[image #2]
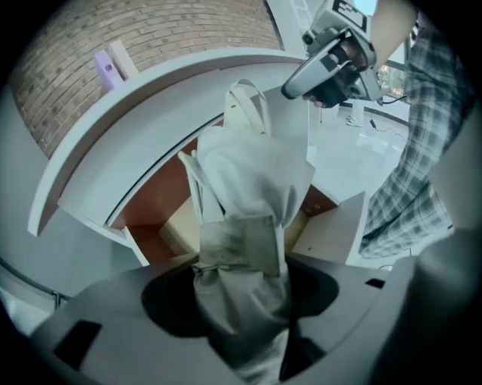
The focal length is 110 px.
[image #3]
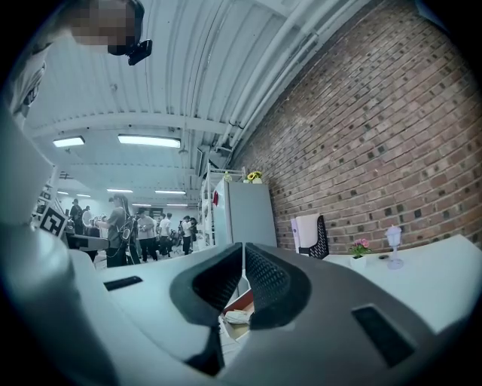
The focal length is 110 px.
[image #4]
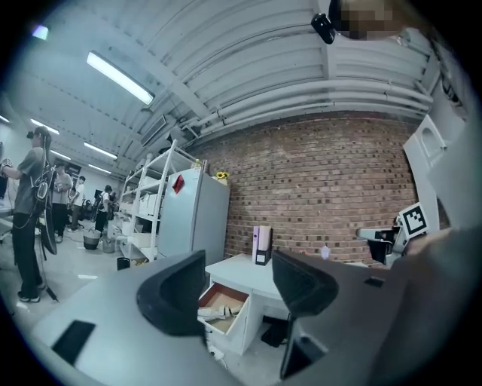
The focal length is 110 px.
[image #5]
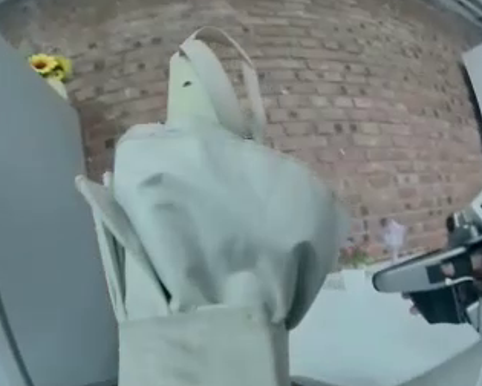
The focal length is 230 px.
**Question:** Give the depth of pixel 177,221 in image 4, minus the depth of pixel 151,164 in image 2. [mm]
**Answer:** 790 millimetres

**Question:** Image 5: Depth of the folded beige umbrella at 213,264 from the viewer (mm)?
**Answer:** 78 millimetres

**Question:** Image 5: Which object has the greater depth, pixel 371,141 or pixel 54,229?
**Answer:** pixel 371,141

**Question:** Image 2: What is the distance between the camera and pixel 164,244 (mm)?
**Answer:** 232 millimetres

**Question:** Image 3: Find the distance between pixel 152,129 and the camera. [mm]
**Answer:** 1903 millimetres

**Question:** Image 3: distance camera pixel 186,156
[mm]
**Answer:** 2996 millimetres

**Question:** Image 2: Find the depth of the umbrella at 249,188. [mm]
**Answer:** 78 millimetres

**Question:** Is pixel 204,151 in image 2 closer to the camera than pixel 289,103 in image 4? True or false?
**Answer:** true

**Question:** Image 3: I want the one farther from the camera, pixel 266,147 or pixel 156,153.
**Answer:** pixel 156,153

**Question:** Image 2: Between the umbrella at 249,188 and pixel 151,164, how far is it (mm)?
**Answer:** 167 millimetres

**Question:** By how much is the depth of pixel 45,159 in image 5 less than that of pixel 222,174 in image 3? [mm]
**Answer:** 1338 millimetres

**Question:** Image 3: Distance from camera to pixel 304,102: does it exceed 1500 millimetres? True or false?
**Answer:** false

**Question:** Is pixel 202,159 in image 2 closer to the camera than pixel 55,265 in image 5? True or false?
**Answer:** true

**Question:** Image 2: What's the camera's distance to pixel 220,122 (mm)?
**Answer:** 209 millimetres

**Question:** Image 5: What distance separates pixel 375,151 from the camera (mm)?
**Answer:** 1046 millimetres

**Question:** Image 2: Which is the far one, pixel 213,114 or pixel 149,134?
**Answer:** pixel 213,114

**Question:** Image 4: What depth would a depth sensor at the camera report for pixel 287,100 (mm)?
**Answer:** 1145 millimetres

